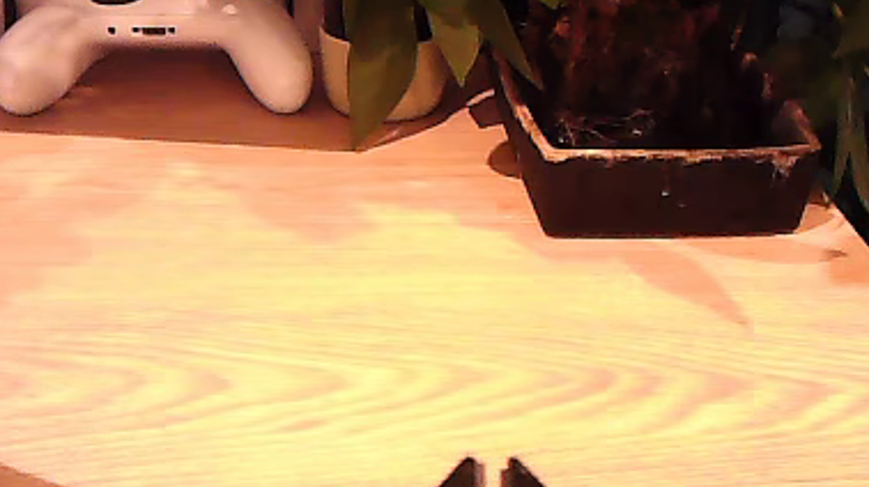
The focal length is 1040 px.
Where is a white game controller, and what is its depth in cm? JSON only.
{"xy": [42, 56], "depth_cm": 52.6}
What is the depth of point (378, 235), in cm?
44.6
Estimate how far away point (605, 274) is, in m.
0.43
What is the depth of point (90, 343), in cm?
37.3
